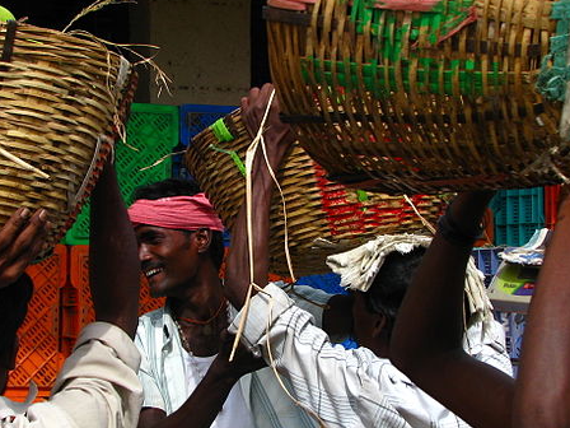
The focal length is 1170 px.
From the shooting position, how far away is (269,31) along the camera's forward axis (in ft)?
5.50

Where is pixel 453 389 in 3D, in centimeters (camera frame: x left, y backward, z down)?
(-30, -206, 31)

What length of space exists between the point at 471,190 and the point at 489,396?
1.35ft

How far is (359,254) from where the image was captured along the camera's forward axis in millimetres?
2990

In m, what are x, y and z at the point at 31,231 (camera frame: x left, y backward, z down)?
(0.42, -1.94, 0.03)

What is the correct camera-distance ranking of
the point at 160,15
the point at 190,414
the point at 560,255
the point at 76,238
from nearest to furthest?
the point at 560,255
the point at 190,414
the point at 76,238
the point at 160,15

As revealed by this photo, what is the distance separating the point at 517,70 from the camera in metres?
1.48

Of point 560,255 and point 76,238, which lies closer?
point 560,255

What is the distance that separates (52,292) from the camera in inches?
181

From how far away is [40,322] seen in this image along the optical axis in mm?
4572

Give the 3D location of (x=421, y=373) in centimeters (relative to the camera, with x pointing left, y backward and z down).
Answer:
(-25, -209, 29)

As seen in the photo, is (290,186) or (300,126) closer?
(300,126)

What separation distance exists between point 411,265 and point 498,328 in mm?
289

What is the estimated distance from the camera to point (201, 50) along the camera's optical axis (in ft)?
18.5

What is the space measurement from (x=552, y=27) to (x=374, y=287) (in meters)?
1.58

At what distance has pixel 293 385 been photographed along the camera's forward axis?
2.77m

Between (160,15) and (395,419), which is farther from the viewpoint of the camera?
(160,15)

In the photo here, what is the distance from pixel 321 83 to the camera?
1.64 metres

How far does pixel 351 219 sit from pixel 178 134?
1989 mm

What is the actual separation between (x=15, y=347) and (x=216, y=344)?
4.78ft

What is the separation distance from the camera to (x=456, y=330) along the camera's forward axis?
2.08 metres

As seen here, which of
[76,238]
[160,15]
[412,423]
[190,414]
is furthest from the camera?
[160,15]

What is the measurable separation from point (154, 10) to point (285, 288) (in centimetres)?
212
